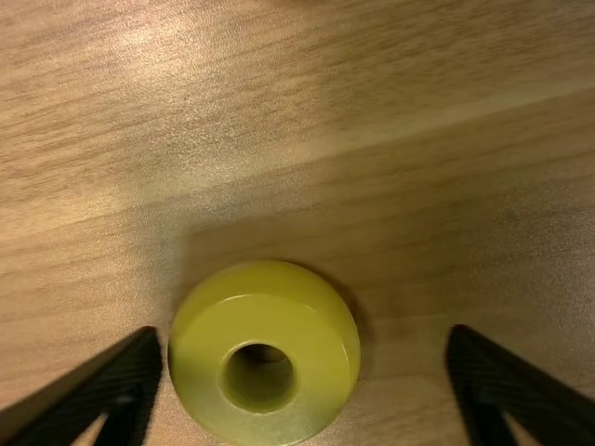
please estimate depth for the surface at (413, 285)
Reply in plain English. The estimated depth of the surface at (413, 285) from the camera is 101 mm.
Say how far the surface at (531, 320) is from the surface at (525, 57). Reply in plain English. Taking depth into account, the surface at (531, 320) and the surface at (525, 57) are 71 mm apart.
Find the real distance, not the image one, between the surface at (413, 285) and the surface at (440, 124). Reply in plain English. Measured point to point, the surface at (413, 285) and the surface at (440, 124) are 43 mm apart.
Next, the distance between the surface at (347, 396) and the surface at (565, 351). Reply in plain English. The surface at (347, 396) and the surface at (565, 351) sit about 68 mm from each other.
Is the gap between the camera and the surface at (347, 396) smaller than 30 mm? no
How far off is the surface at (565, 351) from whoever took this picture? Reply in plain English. The surface at (565, 351) has a depth from the camera of 104 mm.
